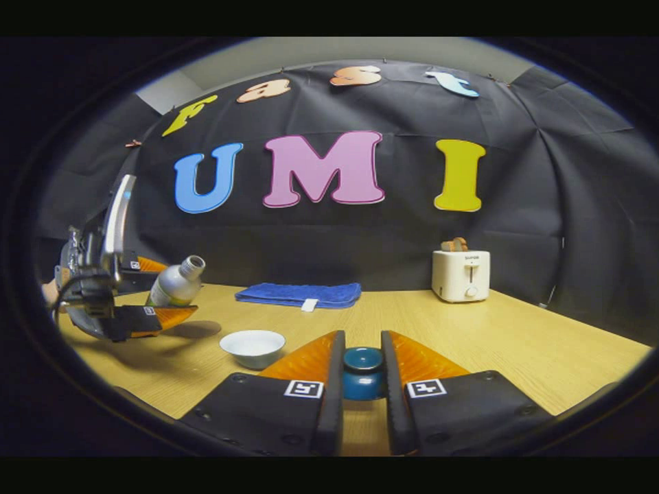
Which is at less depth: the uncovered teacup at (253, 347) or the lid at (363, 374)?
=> The lid
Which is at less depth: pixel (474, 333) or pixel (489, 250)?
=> Pixel (474, 333)
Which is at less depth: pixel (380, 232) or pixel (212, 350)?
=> Pixel (212, 350)
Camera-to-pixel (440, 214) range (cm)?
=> 56.8cm
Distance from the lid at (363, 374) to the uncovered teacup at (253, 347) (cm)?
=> 20.8cm
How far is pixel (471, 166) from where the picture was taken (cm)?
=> 49.9cm
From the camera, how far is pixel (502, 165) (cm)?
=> 46.1cm
